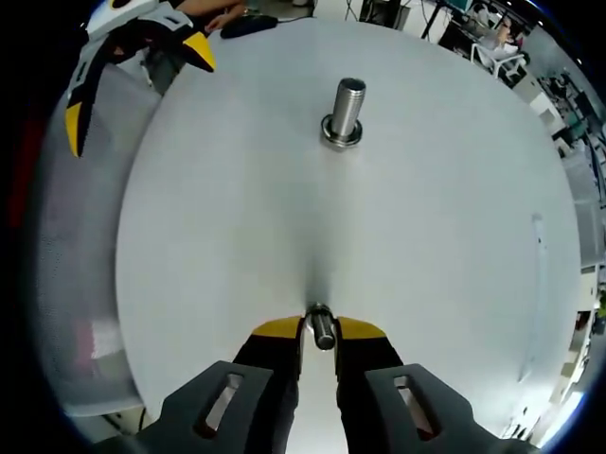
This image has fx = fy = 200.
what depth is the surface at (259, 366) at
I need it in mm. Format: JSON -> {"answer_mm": 62}
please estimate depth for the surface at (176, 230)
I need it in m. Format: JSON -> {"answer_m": 0.148}
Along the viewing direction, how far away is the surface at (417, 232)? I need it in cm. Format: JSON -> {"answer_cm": 15.2}
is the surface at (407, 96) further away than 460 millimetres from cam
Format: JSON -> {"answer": false}
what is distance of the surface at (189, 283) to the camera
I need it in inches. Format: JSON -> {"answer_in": 5.5}
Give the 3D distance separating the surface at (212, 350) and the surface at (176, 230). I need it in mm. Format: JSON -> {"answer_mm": 107}
